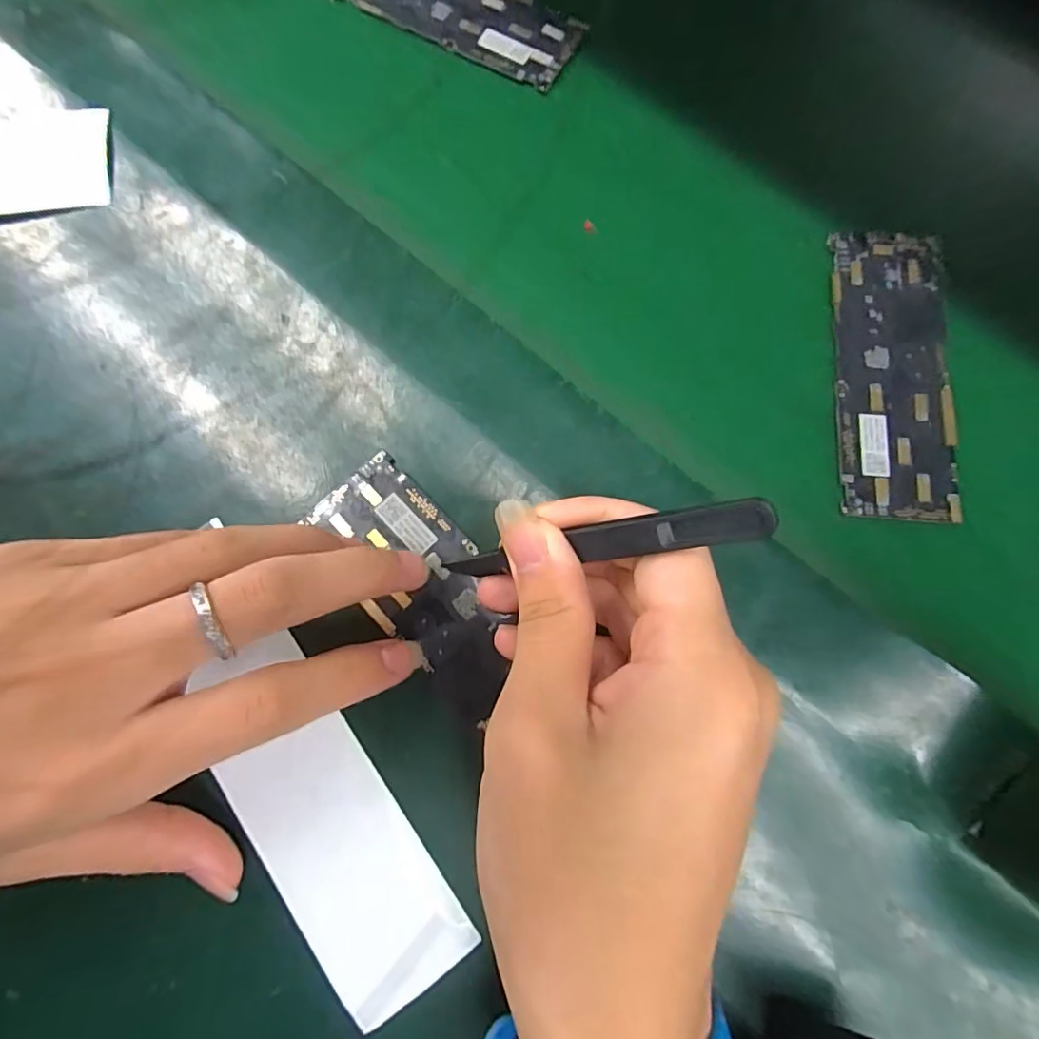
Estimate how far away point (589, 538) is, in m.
0.156
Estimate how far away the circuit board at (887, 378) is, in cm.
21.9
